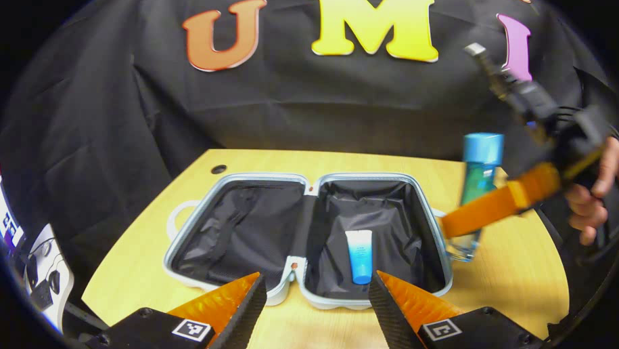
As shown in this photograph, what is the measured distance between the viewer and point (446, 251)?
264 millimetres

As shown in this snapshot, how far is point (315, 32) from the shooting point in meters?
0.45

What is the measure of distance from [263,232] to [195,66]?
0.64 metres

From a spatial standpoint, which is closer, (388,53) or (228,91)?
(388,53)

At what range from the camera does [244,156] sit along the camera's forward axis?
68.6cm

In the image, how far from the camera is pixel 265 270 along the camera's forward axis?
28.0cm

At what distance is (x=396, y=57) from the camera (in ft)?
1.47

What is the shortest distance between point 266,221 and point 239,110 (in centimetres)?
44.2

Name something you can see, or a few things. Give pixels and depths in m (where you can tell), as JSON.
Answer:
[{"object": "tube", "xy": [359, 255], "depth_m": 0.324}, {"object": "upright blue-capped bottle", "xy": [475, 191]}]

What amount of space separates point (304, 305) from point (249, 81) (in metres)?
0.64

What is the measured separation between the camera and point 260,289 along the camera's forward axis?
11.7 centimetres

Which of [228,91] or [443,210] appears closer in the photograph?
[443,210]

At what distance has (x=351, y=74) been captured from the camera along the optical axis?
506 mm

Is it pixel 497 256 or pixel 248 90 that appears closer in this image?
pixel 497 256

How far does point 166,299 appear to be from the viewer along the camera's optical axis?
260 millimetres

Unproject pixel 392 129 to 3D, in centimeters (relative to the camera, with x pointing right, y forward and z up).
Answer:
(23.8, 57.9, 15.3)

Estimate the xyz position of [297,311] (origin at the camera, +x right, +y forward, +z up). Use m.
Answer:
(-0.023, 0.265, -0.235)

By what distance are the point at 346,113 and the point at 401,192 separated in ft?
0.98
